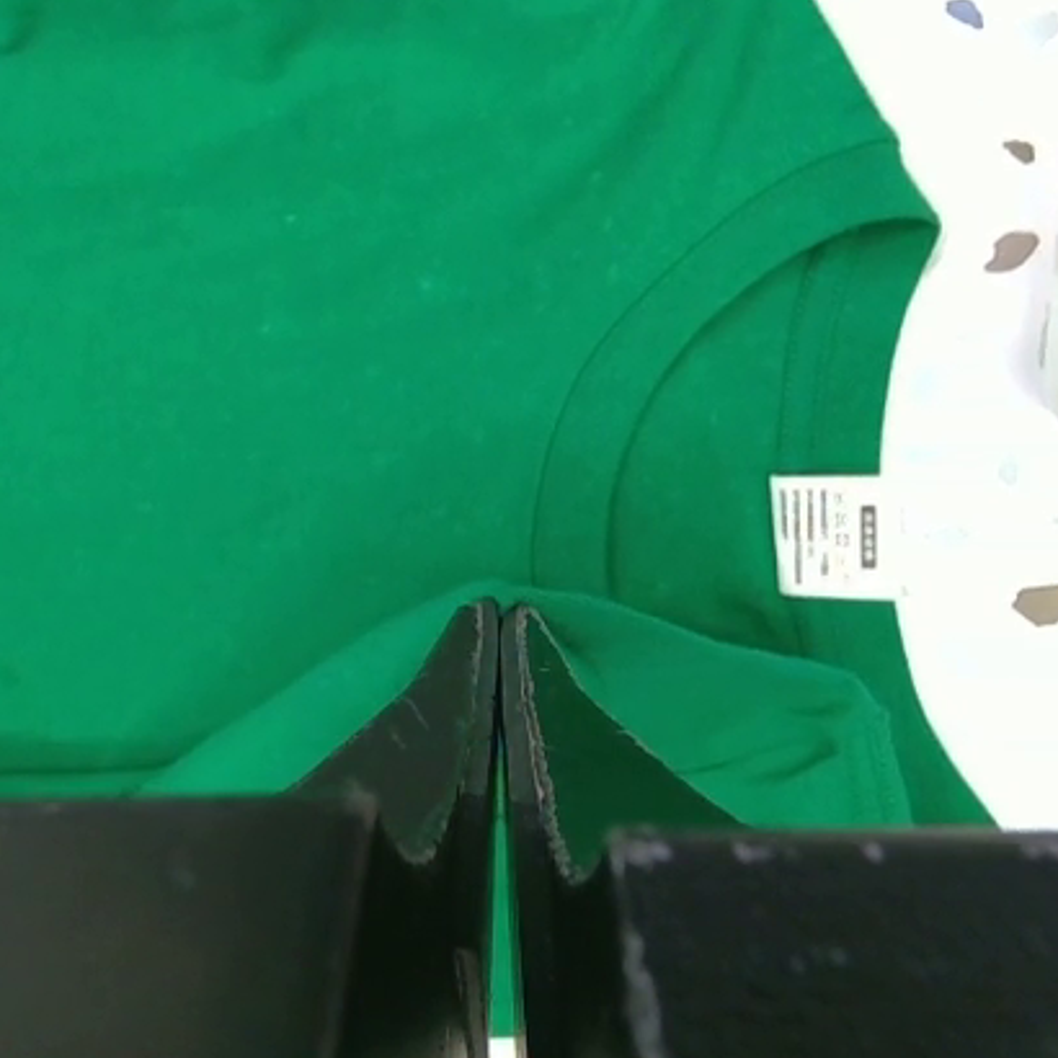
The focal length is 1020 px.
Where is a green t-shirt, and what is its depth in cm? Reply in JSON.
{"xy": [205, 274], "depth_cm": 28.0}
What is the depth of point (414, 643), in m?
0.269
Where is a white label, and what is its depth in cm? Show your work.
Pixel: (834, 519)
Endpoints: (775, 539), (899, 539)
Size in pixels = 899 - 775 = 124 px
Real size ≈ 3.1 cm
Depth = focal length · real size / size in pixels = 1020 · 3.1 / 124 = 25.5 cm
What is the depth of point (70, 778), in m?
0.286
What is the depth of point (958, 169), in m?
0.257
